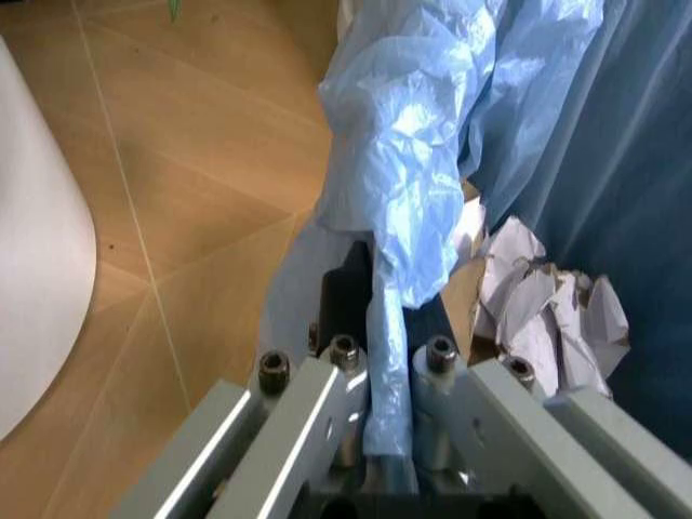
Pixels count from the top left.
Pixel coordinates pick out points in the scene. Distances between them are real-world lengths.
* **point-to-point distance the spot at pixel (306, 78)–the spot at pixel (93, 154):** 333 mm.
* **point-to-point distance the spot at pixel (306, 30)–the spot at pixel (441, 172):** 624 mm.
* **point-to-point distance the spot at pixel (676, 102)–the spot at pixel (216, 428):** 219 mm.
* **sensor-to-spot at pixel (93, 154) distance:** 475 mm.
* **the spot at pixel (306, 78) depth value:** 607 mm.
* **distance from camera to the spot at pixel (441, 172):** 111 mm.
* **the spot at pixel (306, 30) depth (from camera):** 649 mm.
* **the spot at pixel (676, 102) observed depth:** 162 mm.
